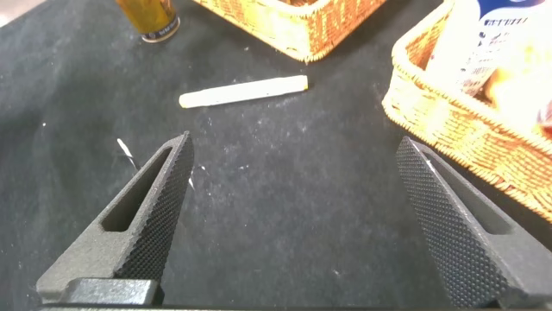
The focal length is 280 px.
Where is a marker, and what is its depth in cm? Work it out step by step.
Location: (243, 91)
Opposite edges: (178, 101), (308, 82)
Apparent size = √((308 − 178)² + (101 − 82)²) = 131 px
Actual size ≈ 15.6 cm
Distance = focal length × actual size / apparent size = 280 × 15.6 / 131 = 33.3 cm
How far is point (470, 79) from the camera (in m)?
0.229
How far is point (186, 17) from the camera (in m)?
0.442
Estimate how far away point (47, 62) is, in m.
0.455
